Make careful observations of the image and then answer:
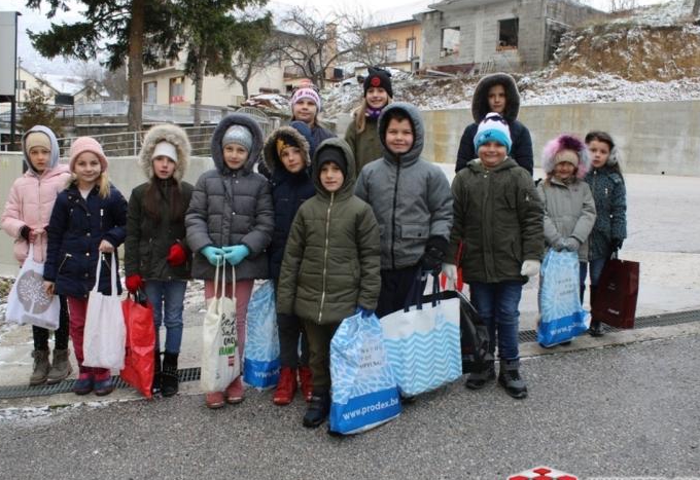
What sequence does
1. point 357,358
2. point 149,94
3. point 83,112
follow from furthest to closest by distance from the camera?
1. point 149,94
2. point 83,112
3. point 357,358

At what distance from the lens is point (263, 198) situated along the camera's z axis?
3778mm

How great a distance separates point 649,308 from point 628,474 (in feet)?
10.2

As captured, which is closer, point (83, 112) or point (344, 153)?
point (344, 153)

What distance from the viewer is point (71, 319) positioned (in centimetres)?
396

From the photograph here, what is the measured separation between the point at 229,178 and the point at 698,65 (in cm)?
2437

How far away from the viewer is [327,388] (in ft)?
11.6

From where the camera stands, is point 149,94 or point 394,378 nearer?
point 394,378

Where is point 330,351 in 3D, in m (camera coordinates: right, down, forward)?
(-0.10, 0.61, 3.30)

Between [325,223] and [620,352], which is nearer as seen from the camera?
[325,223]

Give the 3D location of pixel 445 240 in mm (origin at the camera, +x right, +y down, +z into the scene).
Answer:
(581, 0, 3654)

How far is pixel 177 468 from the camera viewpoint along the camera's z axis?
9.75ft

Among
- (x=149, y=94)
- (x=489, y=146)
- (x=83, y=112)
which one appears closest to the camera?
(x=489, y=146)

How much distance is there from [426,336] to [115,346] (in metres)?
1.91

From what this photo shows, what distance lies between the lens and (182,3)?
754 inches

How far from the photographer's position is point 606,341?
4.68 metres

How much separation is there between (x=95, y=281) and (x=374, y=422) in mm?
1970

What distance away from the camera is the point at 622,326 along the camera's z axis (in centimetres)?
465

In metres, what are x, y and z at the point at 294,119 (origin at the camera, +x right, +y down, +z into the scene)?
(-0.39, -0.86, 4.32)

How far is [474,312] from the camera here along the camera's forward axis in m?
3.78

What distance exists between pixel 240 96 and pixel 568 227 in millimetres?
52595

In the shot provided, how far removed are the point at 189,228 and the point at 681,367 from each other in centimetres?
345

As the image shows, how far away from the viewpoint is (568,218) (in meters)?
4.47
